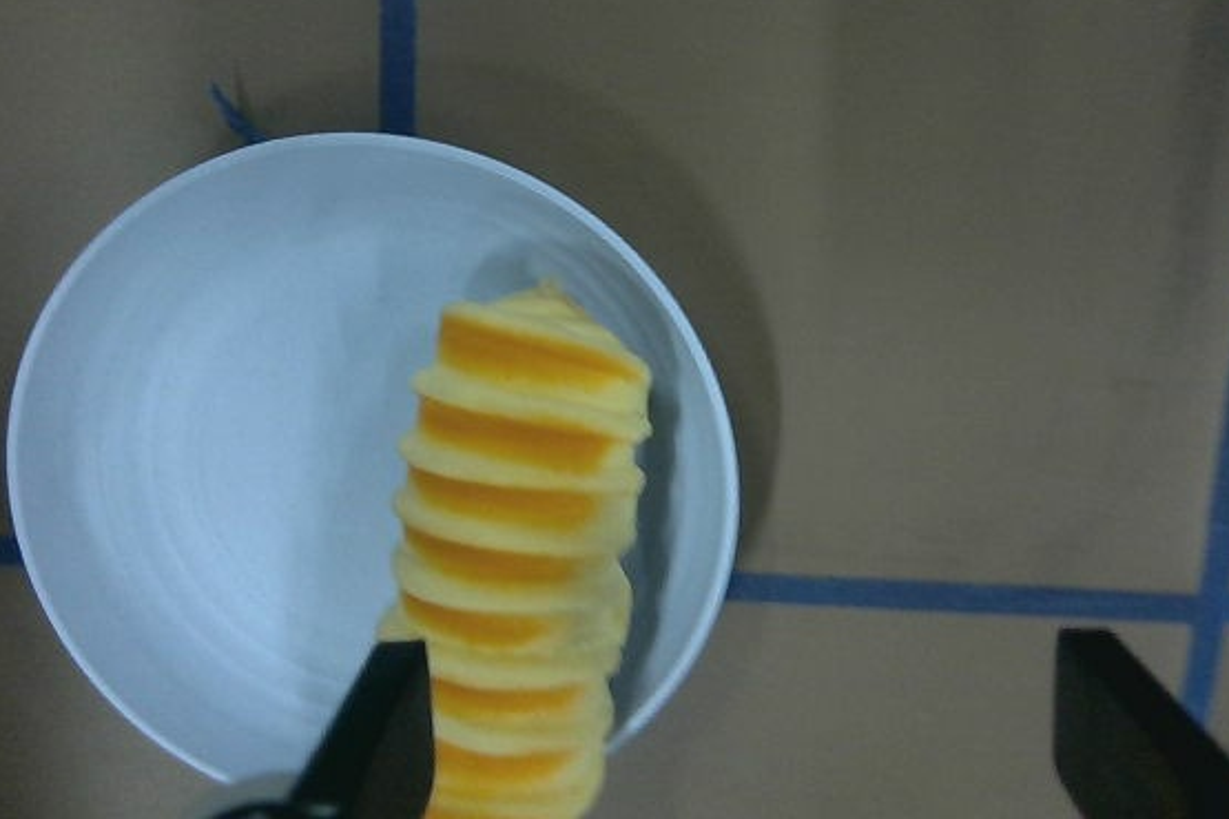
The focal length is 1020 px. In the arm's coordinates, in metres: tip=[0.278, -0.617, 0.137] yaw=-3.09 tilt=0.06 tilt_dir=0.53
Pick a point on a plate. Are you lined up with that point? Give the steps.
Plate: pixel (215, 399)
Where the gripper would land: (728, 459)
Gap right in the picture ≈ -0.150 m
Gap up in the picture ≈ 0.011 m
Picture right, in the arm's axes = (cos(yaw), sin(yaw)) = (cos(-3.09), sin(-3.09)) = (-0.999, -0.052)
Picture up, in the arm's axes = (-sin(yaw), cos(yaw)) = (0.052, -0.999)
Move = gap right × picture right + gap up × picture up = -0.150 × (-0.999, -0.052) + 0.011 × (0.052, -0.999) = (0.150, -0.003) m
New position = tip + move = (0.278, -0.617) + (0.150, -0.003) = (0.428, -0.620) m
Length of the move = √(0.150² + (-0.003)²) = 0.150 m
Lined up (within 0.02 m)? 0.150 ≥ 0.02, so no
